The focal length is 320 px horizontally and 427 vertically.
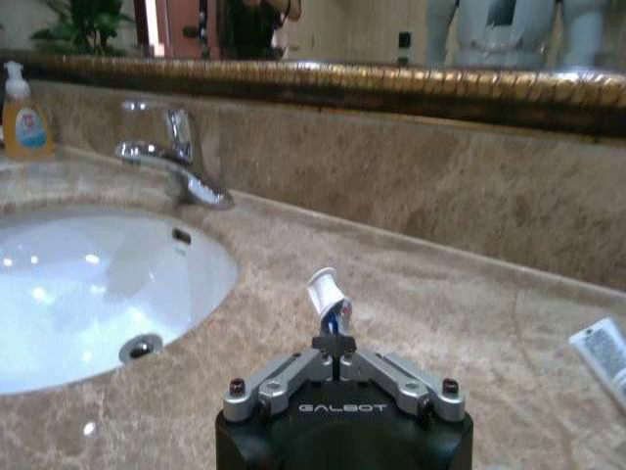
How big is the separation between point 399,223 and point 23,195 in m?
0.664

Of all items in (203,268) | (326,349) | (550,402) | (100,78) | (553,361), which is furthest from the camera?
(100,78)

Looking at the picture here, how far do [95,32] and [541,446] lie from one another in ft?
4.328

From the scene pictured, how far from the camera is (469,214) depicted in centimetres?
41.9

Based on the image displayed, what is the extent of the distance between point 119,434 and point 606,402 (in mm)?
344

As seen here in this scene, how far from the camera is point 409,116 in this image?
436mm

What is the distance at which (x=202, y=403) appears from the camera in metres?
0.221

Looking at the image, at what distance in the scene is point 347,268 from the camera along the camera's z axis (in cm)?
38.7

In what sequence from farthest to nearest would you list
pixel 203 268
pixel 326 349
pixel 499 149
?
1. pixel 203 268
2. pixel 499 149
3. pixel 326 349

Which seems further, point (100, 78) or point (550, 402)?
point (100, 78)

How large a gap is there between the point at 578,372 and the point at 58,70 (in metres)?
1.136

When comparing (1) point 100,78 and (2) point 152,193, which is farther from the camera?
(1) point 100,78

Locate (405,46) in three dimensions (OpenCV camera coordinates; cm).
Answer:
(31.2, -50.4, 109.7)

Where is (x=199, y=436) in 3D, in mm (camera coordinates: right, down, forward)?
(-74, 93, 202)

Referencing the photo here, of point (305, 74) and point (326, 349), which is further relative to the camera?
point (305, 74)

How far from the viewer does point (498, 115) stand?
0.385m

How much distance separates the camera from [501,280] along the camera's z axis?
374mm

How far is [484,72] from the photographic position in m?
0.381

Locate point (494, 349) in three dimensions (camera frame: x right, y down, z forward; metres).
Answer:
(0.158, 0.072, 0.279)

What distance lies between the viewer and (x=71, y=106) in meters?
0.835

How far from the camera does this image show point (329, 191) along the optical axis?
0.510 m

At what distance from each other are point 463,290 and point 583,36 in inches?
38.94

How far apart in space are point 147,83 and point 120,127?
13.2 centimetres
